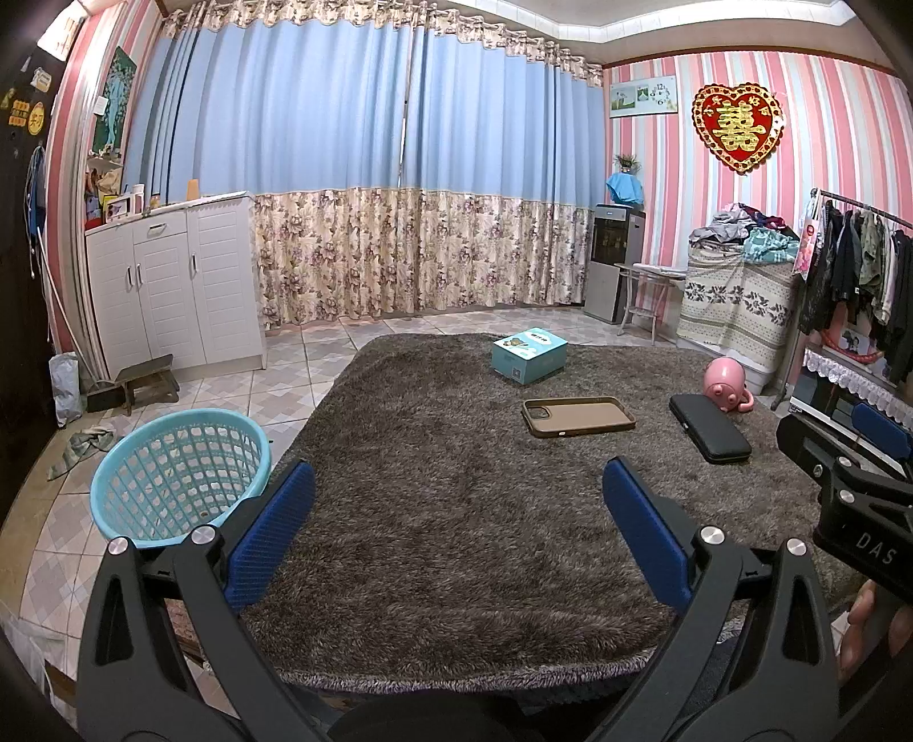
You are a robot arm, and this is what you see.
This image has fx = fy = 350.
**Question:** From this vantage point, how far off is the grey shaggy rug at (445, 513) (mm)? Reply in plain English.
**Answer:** In this image, the depth of the grey shaggy rug at (445, 513) is roughly 281mm.

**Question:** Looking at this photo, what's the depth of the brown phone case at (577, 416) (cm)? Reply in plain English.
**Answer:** The estimated depth of the brown phone case at (577, 416) from the camera is 44cm.

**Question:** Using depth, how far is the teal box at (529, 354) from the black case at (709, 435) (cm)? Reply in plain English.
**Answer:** The real-world distance between the teal box at (529, 354) and the black case at (709, 435) is approximately 28cm.

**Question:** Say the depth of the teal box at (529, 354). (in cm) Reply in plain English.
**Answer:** Looking through the camera, the teal box at (529, 354) is about 50cm away.

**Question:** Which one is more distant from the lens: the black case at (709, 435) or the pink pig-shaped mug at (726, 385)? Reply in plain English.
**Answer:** Of the black case at (709, 435) and the pink pig-shaped mug at (726, 385), the one farther from the camera is the pink pig-shaped mug.

